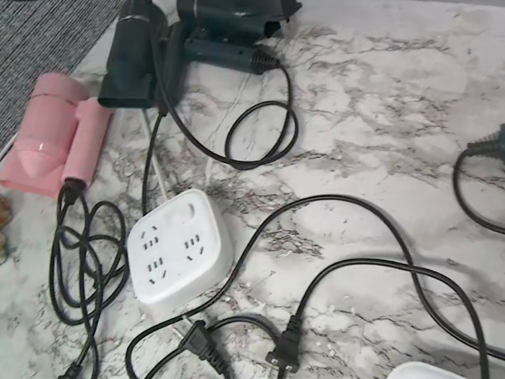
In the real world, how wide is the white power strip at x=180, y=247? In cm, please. That'd be about 10.8cm.
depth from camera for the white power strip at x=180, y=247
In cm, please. I'd estimate 39.2cm.
